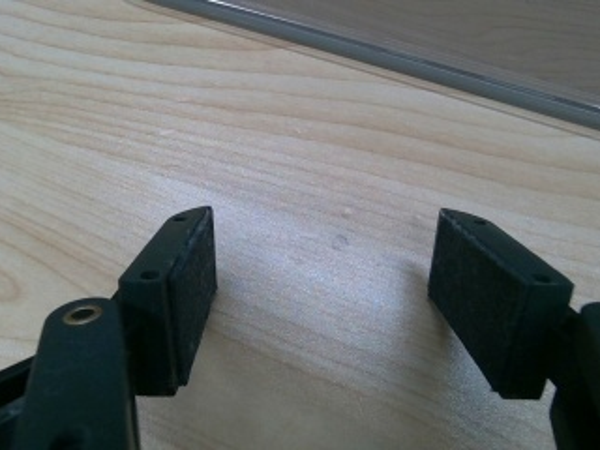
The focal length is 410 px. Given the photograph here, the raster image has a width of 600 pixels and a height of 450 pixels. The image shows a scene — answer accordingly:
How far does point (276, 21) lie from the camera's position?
0.16 meters

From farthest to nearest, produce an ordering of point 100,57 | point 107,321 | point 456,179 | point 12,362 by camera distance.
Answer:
point 100,57 > point 456,179 > point 12,362 > point 107,321

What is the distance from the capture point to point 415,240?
11.4 cm

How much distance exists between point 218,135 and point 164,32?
0.06m

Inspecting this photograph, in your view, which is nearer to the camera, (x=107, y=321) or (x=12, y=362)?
(x=107, y=321)

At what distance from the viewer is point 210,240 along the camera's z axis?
8.8cm

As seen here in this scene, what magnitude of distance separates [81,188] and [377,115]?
0.10 meters

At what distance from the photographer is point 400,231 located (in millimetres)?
115

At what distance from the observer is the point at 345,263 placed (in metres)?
0.11

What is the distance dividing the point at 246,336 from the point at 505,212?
3.19 inches

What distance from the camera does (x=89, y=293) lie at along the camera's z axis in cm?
10.5

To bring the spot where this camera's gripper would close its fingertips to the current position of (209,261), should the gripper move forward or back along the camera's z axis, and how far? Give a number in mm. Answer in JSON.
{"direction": "back", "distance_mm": 25}

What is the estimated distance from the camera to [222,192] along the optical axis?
120mm

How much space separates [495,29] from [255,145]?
0.11 metres

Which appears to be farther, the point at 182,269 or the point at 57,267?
the point at 57,267

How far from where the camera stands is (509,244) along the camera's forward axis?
77 millimetres

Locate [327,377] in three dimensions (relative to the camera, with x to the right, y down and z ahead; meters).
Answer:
(0.006, 0.036, 0.096)

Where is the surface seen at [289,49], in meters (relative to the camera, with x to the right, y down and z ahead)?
(-0.004, -0.066, 0.152)

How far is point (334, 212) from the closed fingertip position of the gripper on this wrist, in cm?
1.2

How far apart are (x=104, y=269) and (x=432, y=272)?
0.283 feet

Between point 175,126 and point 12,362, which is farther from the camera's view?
point 175,126

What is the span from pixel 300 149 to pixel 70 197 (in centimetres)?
7.1

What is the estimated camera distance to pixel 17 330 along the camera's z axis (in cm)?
9.9

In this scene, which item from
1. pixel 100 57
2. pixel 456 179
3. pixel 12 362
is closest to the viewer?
pixel 12 362

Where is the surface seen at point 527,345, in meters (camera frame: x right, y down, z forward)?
(0.038, 0.020, 0.069)

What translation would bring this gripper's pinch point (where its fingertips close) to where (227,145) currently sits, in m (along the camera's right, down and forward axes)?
(-0.029, -0.032, 0.017)

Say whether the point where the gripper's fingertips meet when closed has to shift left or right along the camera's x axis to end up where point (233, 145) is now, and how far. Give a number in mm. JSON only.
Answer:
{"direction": "left", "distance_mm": 27}
